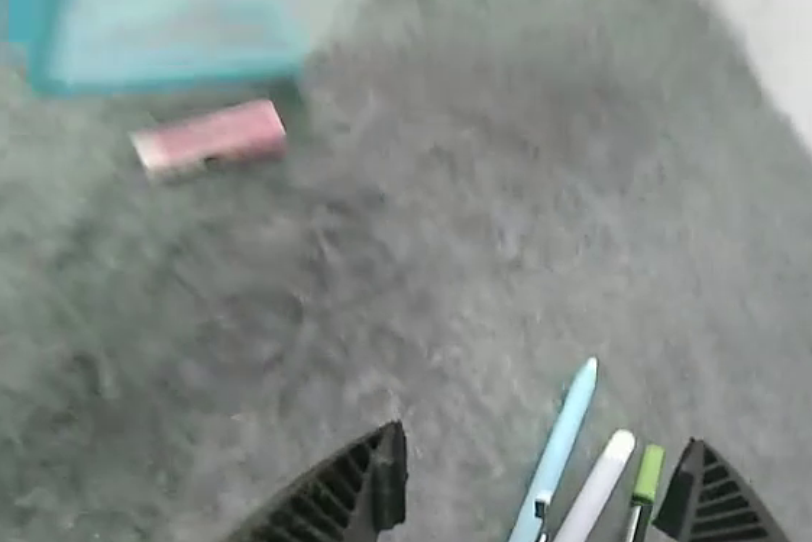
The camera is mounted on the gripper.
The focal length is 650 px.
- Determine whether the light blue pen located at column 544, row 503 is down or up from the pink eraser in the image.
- down
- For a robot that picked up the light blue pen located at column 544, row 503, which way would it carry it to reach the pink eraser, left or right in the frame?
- left
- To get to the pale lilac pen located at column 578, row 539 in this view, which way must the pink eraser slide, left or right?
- right
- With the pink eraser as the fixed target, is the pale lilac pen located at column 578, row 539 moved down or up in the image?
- up
